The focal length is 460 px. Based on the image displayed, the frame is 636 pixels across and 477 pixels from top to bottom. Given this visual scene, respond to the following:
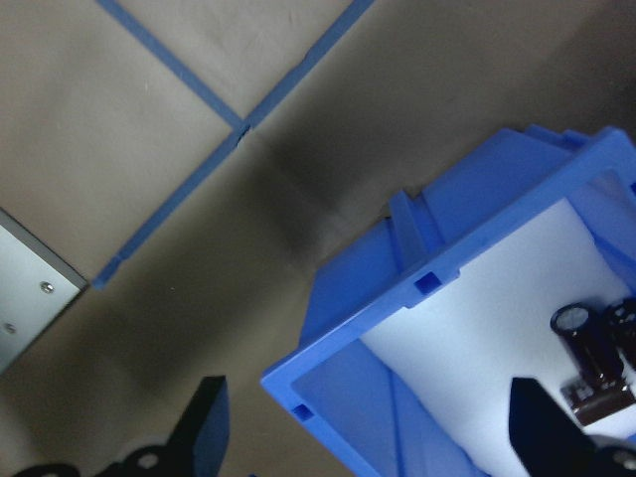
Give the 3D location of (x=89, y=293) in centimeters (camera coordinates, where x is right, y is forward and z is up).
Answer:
(-18.2, 35.9, -4.3)

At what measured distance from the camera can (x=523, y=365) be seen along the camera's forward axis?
33.5 cm

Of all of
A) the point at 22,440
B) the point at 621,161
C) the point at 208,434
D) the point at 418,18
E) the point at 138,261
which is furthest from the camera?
the point at 22,440

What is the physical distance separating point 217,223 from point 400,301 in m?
0.172

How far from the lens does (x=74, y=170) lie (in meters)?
0.325

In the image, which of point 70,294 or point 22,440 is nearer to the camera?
point 70,294

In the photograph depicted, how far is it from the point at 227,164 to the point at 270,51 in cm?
7.9

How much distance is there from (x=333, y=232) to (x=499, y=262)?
0.376ft

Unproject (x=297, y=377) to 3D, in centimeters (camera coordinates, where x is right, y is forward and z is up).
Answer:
(-1.2, 22.0, -6.6)

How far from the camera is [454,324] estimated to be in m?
0.328

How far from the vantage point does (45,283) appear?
355 millimetres

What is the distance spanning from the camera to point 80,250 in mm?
347

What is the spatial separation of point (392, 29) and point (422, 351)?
220 mm

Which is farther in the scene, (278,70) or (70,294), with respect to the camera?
(70,294)

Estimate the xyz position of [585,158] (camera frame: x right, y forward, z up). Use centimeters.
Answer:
(10.6, 18.5, 3.2)

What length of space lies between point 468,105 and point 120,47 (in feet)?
0.736

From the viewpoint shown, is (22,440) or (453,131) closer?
(453,131)

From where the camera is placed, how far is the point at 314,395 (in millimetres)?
237

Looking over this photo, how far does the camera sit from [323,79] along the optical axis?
0.291 metres

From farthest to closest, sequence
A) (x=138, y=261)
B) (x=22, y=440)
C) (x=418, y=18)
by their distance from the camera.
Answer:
(x=22, y=440) → (x=138, y=261) → (x=418, y=18)

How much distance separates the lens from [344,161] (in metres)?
0.308

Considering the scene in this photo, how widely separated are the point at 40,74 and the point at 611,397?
44.5 centimetres

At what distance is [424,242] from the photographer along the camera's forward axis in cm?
22.7
